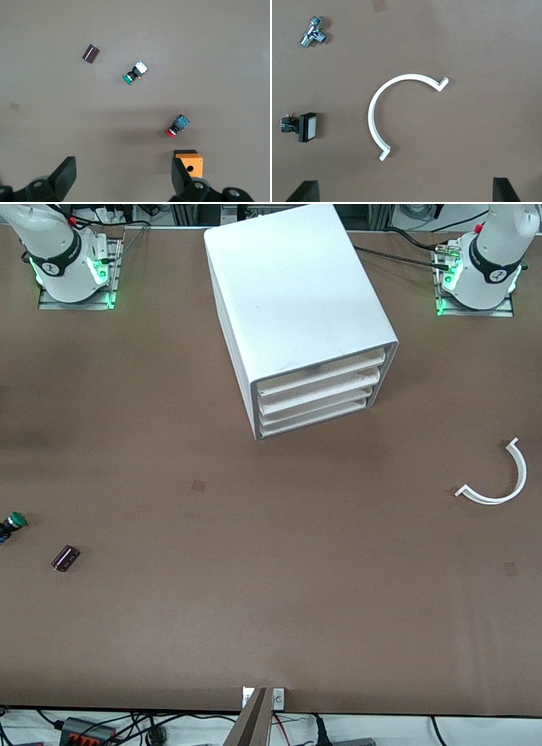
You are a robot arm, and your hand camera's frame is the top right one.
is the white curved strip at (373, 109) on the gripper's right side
No
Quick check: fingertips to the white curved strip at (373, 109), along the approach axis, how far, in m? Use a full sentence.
The axial distance from the jaws to the white curved strip at (373, 109) is 0.390 m.
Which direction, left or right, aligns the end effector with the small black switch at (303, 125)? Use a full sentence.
Relative to the gripper, the small black switch at (303, 125) is on the left.
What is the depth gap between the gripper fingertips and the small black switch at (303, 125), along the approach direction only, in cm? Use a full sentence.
In the gripper's forward direction, the gap from the tips to the small black switch at (303, 125) measures 36.3 cm.
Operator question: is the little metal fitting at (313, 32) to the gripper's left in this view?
Yes
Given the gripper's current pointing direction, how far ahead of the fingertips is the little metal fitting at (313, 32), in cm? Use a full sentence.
The remaining forward travel before the fingers are even with the little metal fitting at (313, 32) is 38.2 cm.
